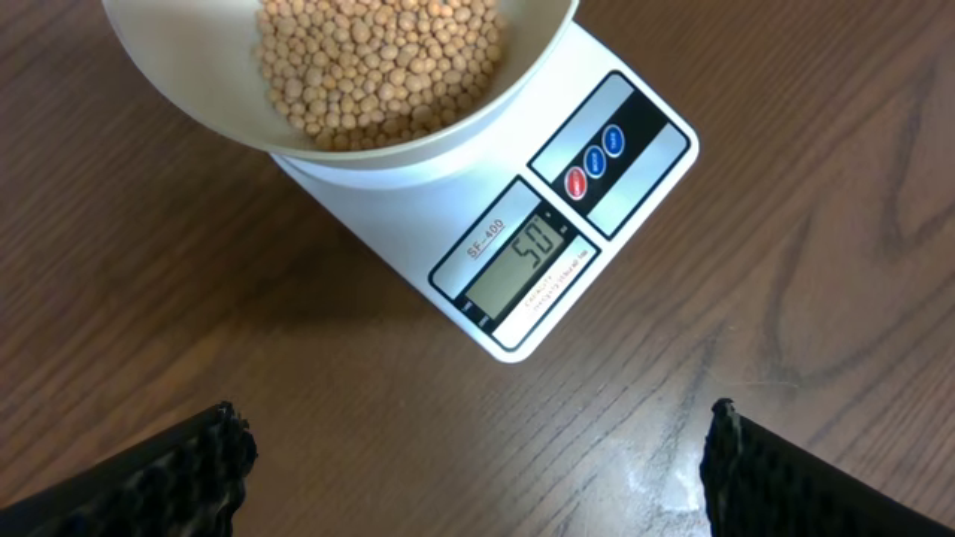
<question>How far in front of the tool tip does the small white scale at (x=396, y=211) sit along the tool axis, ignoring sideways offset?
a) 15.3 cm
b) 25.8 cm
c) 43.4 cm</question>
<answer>a</answer>
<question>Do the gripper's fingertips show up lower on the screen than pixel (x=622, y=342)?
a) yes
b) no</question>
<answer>a</answer>
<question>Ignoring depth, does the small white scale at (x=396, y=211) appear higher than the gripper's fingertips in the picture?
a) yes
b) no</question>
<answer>a</answer>
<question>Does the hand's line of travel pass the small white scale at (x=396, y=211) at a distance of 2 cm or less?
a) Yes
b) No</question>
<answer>b</answer>
